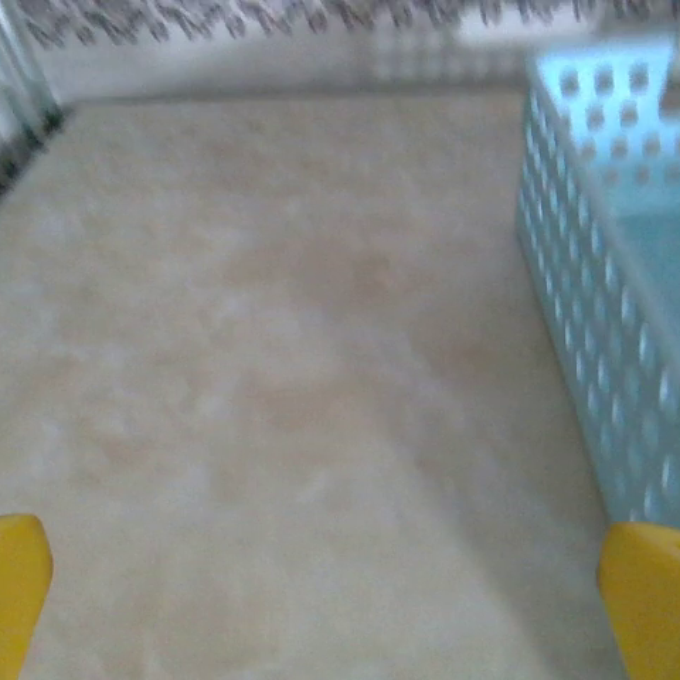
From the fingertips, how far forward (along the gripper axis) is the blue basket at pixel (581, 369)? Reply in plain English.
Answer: Depth-wise, along the approach, the blue basket at pixel (581, 369) lies in front of the fingers by 0.11 metres.
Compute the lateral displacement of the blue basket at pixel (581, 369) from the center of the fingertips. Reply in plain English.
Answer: The sideways correction needed to align the end effector with the blue basket at pixel (581, 369) is 0.09 metres right.
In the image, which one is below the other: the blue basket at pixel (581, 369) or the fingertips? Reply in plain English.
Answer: In the image, the fingertips are below the blue basket at pixel (581, 369).
